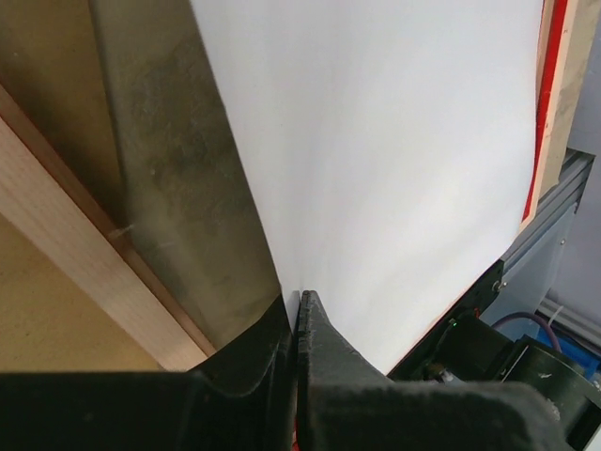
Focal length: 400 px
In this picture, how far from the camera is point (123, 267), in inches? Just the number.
6.6

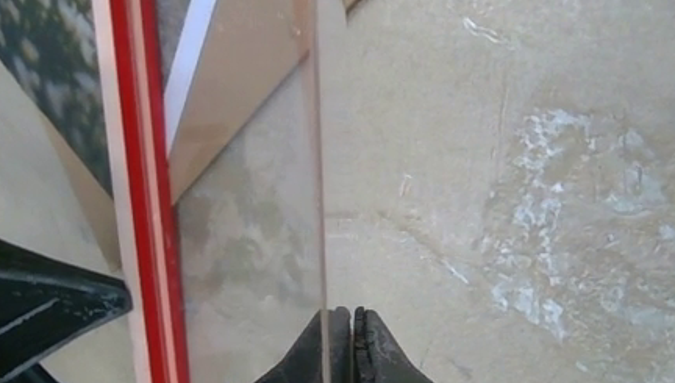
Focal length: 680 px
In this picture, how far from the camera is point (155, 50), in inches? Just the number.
13.1

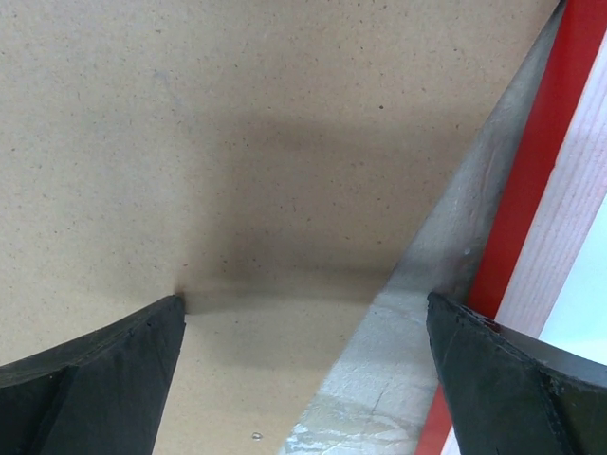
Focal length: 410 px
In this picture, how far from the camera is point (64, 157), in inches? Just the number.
5.1

